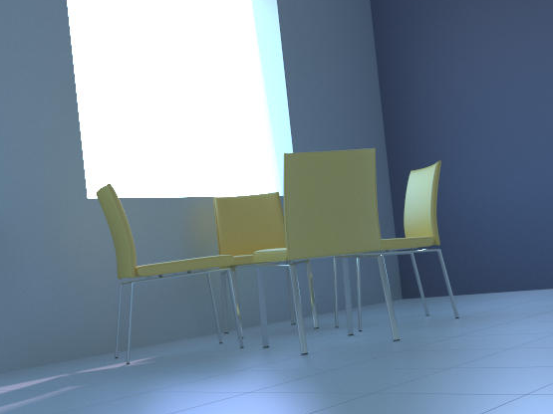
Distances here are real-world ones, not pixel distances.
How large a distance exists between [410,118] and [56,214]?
2.69m

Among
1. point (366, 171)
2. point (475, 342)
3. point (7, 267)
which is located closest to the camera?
point (475, 342)

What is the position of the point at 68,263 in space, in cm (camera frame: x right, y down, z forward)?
(-91, 25, 399)

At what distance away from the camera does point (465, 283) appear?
5.57m

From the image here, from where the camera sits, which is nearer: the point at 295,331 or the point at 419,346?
the point at 419,346

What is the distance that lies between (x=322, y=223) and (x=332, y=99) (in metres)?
2.58

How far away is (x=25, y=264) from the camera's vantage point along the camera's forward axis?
3830mm

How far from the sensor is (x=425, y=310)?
4.14 metres

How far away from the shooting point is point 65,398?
2588mm

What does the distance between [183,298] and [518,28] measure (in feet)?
8.56

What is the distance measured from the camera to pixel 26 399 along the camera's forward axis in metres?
2.67

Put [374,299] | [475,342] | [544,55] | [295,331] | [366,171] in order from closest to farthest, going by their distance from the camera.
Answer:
[475,342] → [366,171] → [295,331] → [544,55] → [374,299]

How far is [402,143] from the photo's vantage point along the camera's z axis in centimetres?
588

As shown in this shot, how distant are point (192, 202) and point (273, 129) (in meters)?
0.96

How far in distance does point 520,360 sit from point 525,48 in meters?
3.43

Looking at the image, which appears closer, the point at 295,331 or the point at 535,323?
the point at 535,323

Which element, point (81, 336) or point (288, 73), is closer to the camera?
point (81, 336)

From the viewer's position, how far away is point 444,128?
18.6 feet

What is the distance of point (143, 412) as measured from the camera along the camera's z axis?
2.13 meters

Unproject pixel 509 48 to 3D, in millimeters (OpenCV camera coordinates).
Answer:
(1424, -972, 5346)

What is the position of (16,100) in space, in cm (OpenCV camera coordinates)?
(-110, -45, 391)

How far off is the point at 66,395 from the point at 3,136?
1.54 meters

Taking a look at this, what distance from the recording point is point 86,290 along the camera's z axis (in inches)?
159
